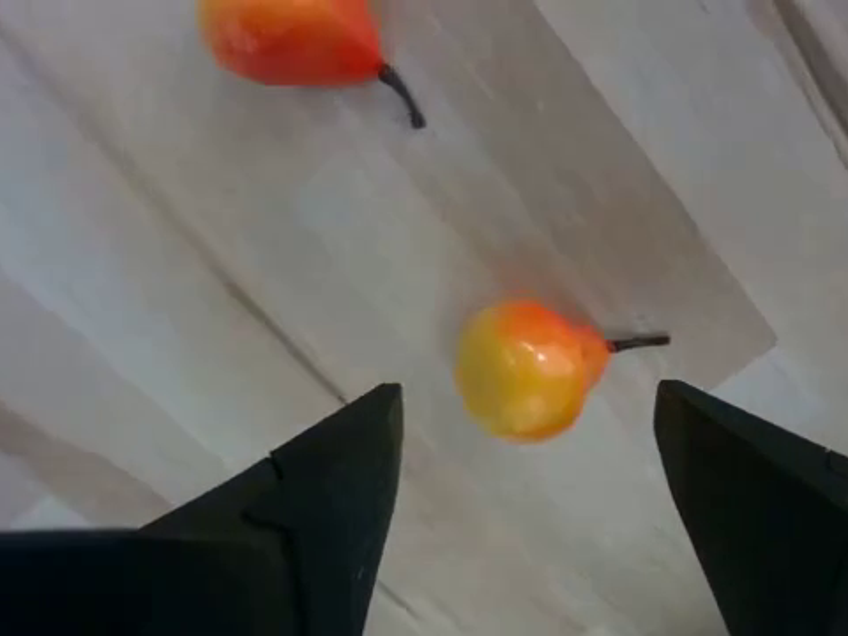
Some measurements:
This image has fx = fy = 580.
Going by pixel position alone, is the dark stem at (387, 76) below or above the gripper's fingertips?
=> The dark stem at (387, 76) appears above the gripper's fingertips in the picture.
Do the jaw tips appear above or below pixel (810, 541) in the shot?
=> In the shot, the jaw tips are above pixel (810, 541).
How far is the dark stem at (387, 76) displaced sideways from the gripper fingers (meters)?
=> Probably 0.032 meters to the left.
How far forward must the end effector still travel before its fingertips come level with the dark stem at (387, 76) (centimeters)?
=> 3.3 centimeters forward.
